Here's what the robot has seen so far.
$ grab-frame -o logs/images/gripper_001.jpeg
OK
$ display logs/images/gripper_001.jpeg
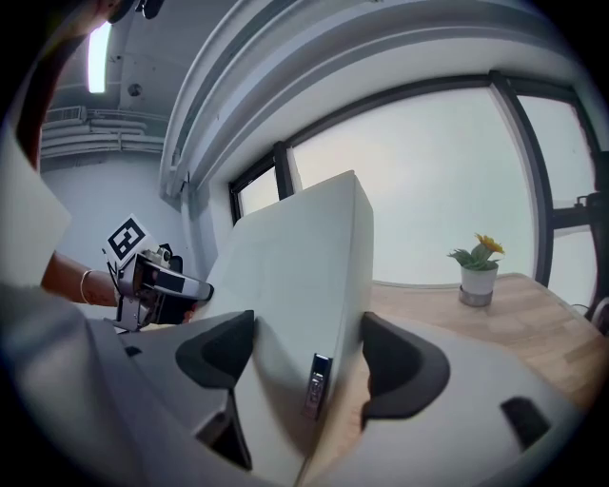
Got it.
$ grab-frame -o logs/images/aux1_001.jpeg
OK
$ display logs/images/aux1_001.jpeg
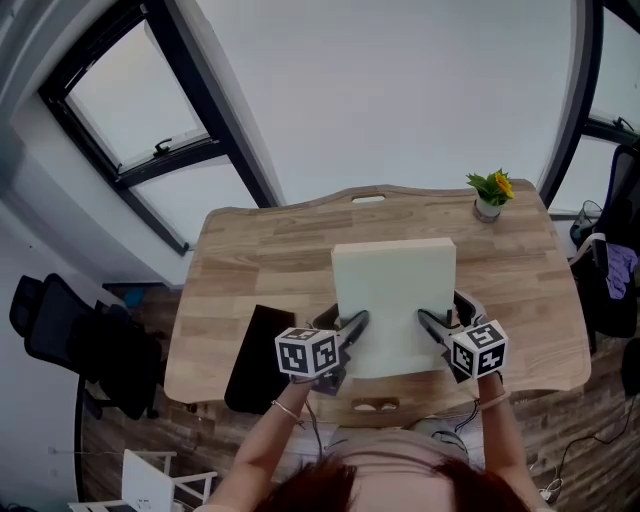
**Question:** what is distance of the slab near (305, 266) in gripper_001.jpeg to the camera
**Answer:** 8.9 cm

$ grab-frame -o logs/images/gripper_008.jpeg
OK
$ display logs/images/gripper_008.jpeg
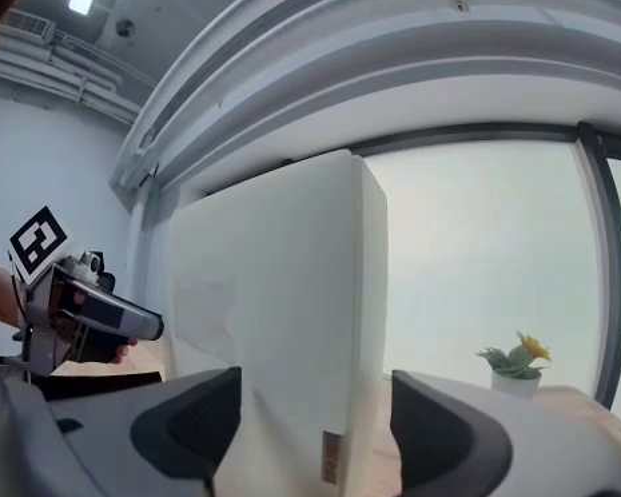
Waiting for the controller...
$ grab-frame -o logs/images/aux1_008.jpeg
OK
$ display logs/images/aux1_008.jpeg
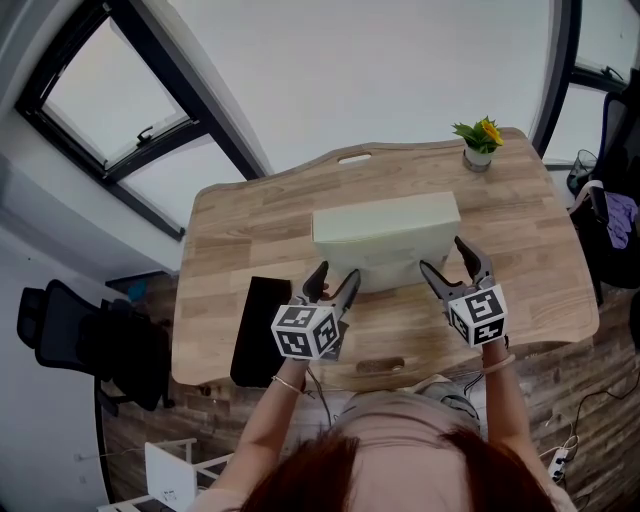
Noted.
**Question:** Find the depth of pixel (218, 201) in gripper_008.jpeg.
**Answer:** 12.1 cm

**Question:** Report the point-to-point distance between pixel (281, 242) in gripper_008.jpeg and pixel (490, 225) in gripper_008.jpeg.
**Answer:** 98.5 cm

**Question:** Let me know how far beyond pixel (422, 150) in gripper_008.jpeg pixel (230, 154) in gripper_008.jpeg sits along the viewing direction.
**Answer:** 27.8 cm

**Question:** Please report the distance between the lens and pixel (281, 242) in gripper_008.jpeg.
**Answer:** 11.0 cm

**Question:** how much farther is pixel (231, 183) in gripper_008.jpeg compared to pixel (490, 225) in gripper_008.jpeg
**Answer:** 89.4 cm

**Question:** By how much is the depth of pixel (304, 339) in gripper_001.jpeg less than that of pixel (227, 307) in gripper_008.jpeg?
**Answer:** 3.9 cm

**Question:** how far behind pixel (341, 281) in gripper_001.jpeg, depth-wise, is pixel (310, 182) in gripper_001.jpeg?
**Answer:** 99.6 cm

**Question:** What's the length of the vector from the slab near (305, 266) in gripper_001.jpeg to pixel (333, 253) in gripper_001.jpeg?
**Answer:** 1.9 cm

